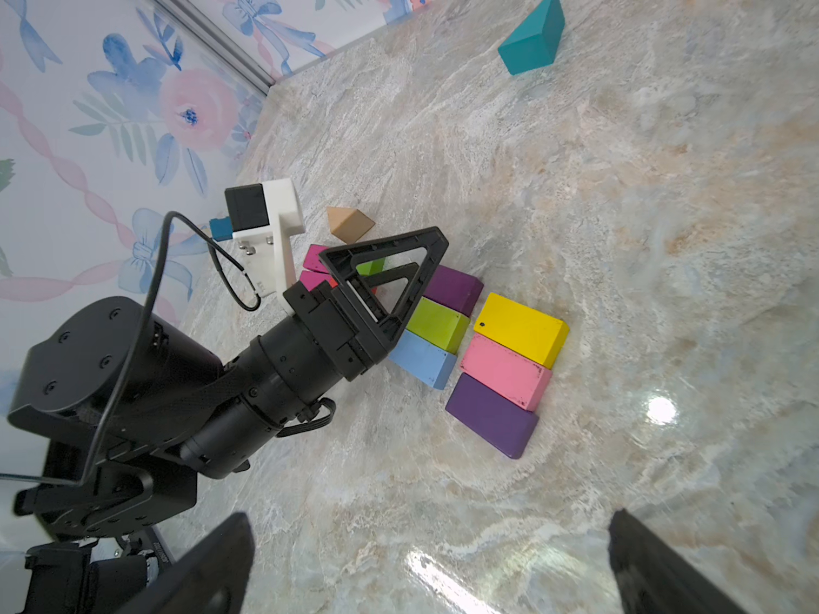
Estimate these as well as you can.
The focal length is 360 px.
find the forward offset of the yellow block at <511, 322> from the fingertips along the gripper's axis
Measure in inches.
6.6 in
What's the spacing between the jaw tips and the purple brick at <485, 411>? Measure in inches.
6.2 in
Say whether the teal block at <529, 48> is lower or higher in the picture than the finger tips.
higher
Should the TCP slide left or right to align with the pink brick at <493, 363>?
right
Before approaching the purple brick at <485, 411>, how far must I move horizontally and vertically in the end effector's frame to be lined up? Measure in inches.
right 1.3 in, down 2.9 in
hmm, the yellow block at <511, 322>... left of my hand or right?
right
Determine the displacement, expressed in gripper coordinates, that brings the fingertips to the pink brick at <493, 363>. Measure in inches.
right 1.5 in, down 2.0 in, forward 6.1 in
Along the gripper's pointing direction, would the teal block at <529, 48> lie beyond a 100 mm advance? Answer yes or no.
yes
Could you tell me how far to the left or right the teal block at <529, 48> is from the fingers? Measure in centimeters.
right 7.7 cm
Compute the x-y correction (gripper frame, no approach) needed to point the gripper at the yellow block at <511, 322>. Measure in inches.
right 2.0 in, down 1.0 in
